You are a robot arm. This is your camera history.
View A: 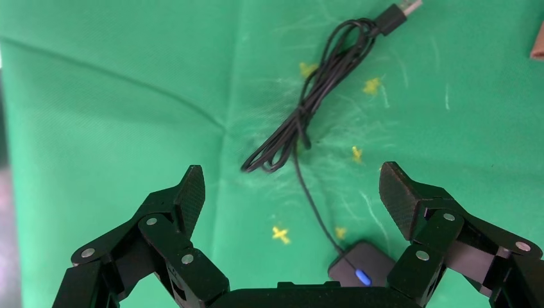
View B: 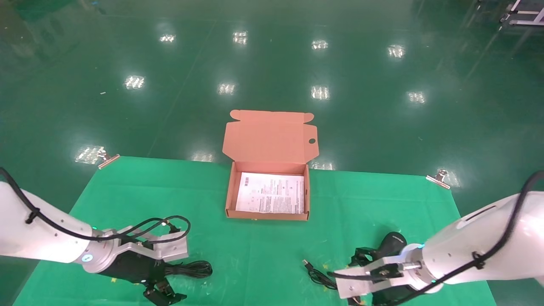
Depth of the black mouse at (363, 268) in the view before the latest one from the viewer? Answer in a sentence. The distance between the lens and the black mouse at (363, 268) in the view before the latest one is 26.2 centimeters.
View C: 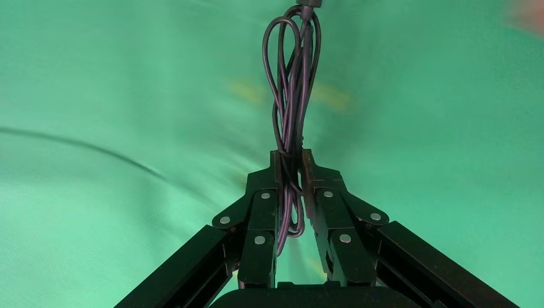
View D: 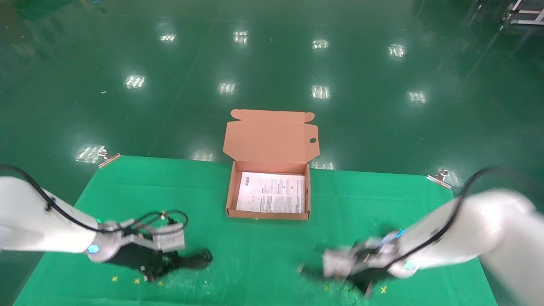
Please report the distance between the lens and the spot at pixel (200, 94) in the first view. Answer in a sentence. The image puts the spot at pixel (200, 94) in the first view at a depth of 21.1 centimeters.
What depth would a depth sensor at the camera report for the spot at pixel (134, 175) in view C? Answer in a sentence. Relative to the camera, the spot at pixel (134, 175) in view C sits at a depth of 19.3 centimeters.
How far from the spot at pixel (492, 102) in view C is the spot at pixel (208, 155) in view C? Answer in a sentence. The real-world distance between the spot at pixel (208, 155) in view C and the spot at pixel (492, 102) in view C is approximately 23.0 centimeters.
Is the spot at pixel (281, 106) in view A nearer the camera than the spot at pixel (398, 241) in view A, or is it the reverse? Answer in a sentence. For the spot at pixel (281, 106) in view A versus the spot at pixel (398, 241) in view A, closer to the camera is the spot at pixel (281, 106) in view A.
